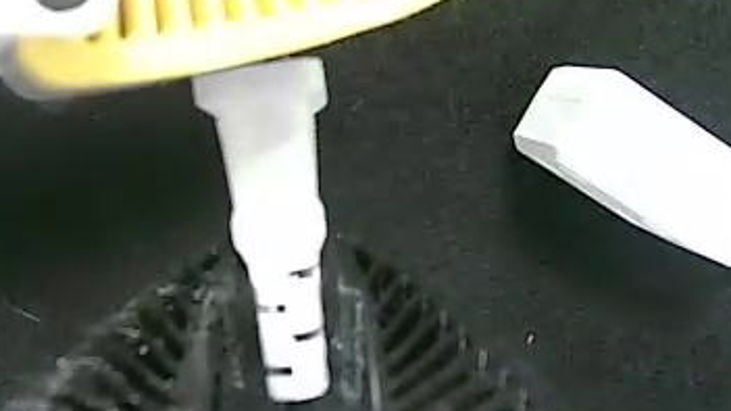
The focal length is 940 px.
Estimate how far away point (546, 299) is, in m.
0.211
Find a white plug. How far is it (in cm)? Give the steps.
Location: (621, 144)
Edges: (623, 218), (687, 118)
Size in pixels = √((687 - 623)² + (218 - 118)²) = 119 px
Actual size ≈ 2.3 cm
Depth = focal length × actual size / size in pixels = 940 × 2.3 / 119 = 18.2 cm
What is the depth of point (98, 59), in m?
0.079
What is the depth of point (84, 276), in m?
0.204
